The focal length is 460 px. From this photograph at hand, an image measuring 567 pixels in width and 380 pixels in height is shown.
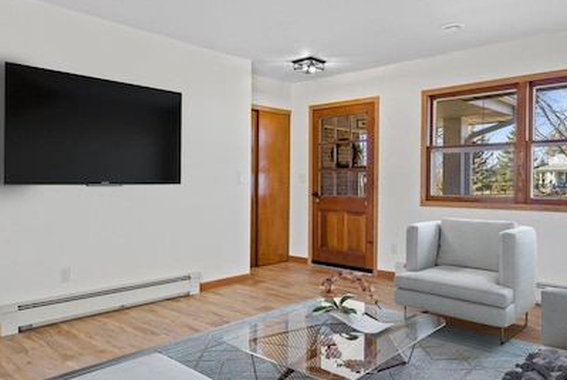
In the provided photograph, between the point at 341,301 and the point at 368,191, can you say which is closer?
the point at 341,301

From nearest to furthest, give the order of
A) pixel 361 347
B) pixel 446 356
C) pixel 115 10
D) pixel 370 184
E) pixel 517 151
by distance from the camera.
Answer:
pixel 361 347
pixel 446 356
pixel 115 10
pixel 517 151
pixel 370 184

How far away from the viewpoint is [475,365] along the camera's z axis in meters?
2.90

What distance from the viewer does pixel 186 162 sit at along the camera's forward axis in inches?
181

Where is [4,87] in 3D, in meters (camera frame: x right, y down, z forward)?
(-2.05, -0.75, 3.27)

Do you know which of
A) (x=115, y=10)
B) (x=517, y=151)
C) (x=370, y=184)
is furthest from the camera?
(x=370, y=184)

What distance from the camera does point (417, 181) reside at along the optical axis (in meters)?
5.13

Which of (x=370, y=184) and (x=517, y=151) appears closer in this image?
(x=517, y=151)

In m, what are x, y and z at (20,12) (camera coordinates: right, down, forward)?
(-2.00, -1.35, 3.36)

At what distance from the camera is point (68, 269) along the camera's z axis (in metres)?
3.70

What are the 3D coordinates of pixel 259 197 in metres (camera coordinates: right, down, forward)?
(-0.32, 0.09, 5.99)

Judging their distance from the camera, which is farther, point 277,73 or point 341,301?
point 277,73

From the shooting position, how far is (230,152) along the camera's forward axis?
5.03 metres

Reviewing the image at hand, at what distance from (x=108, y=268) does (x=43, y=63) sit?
1.77 metres

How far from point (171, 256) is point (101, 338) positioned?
4.05ft

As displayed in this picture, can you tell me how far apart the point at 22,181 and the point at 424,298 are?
3.12 metres

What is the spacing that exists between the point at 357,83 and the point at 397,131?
840 mm

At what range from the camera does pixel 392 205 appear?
5330 millimetres

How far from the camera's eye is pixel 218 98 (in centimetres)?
486

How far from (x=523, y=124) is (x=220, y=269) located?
338cm

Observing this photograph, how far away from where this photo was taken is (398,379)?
267 cm

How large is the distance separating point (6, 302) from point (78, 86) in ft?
5.67

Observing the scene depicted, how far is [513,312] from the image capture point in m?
3.25
